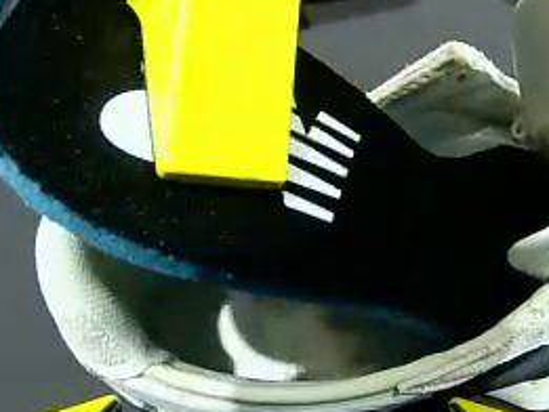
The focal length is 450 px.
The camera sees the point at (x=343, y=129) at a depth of 8.5 cm.
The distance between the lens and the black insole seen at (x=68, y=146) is 5.3 cm.
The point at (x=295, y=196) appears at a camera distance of 7.1 cm.
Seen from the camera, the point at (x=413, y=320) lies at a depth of 7.4 cm.
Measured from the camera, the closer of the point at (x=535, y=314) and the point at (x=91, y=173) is the point at (x=91, y=173).
